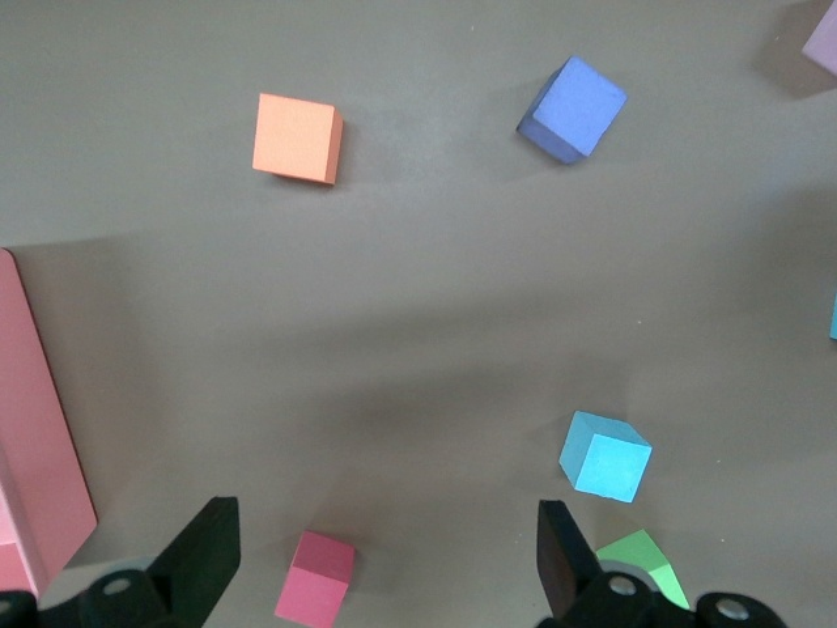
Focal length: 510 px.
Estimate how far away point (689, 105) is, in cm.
47.3
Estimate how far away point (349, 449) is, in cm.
53.0
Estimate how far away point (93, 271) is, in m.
0.482
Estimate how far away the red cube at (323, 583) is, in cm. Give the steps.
True size ~ 6.0 cm
Opposite edges: (288, 571), (346, 591)
Size in pixels = sqrt((346 - 288)**2 + (591 - 571)**2) = 61 px
Depth = focal length * true size / size in pixels = 510 * 6.0 / 61 = 50.2 cm
